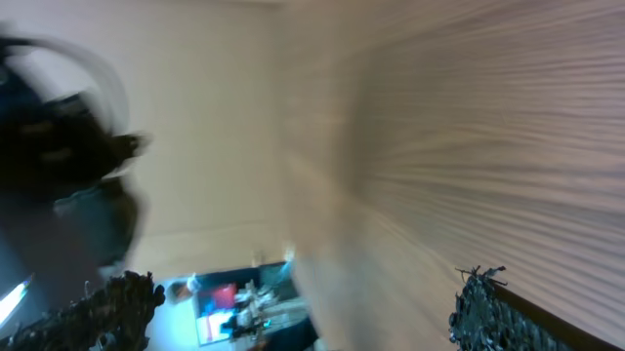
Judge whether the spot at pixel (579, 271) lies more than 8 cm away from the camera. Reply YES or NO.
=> YES
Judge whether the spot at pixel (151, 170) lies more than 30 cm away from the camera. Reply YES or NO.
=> YES
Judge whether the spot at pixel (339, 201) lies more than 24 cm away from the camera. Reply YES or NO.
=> YES
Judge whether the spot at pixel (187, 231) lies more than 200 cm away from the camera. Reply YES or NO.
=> NO
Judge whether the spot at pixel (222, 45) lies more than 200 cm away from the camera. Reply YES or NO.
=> NO
